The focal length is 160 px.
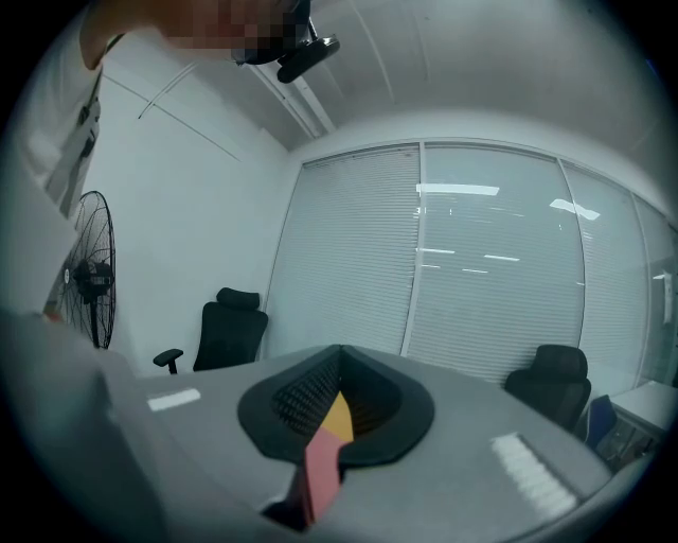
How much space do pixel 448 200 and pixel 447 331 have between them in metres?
0.741

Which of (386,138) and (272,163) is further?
(272,163)

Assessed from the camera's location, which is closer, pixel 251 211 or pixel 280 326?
pixel 280 326

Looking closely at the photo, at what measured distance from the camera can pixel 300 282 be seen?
1159 mm

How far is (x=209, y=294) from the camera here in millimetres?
1026

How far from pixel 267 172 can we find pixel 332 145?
695 mm

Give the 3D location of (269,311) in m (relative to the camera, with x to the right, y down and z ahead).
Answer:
(-0.587, 0.352, 1.250)

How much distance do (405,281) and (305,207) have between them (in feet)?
3.209

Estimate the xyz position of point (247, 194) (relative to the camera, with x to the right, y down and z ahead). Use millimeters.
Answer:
(-839, -676, 1257)

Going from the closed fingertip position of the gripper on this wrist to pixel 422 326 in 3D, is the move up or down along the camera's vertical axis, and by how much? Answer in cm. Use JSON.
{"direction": "down", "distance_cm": 24.9}

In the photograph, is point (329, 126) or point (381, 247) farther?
point (329, 126)

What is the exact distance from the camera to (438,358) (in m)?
0.698

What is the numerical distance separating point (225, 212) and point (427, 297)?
1.568 m

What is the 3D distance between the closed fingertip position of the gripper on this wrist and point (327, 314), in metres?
0.945

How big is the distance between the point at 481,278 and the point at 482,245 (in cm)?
17.9

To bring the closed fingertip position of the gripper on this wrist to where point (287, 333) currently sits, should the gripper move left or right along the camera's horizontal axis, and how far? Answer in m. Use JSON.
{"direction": "left", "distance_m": 0.389}

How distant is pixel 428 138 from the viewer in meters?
0.892

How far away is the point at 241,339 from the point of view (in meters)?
1.008

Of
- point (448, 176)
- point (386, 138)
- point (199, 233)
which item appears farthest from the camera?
point (386, 138)

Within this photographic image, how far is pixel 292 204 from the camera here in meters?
1.362

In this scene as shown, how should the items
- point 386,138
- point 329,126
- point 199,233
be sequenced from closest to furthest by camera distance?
point 199,233, point 386,138, point 329,126

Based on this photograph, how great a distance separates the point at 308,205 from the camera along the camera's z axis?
1272 millimetres

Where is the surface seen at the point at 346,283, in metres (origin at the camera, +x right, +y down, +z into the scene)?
(0.044, 0.092, 0.998)

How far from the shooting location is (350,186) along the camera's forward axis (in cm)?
112.9

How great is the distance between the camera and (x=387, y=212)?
3.169 feet

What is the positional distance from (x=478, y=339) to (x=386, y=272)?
2.042ft

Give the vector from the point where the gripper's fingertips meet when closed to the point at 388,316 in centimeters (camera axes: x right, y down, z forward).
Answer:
(27.7, 21.2, 74.9)
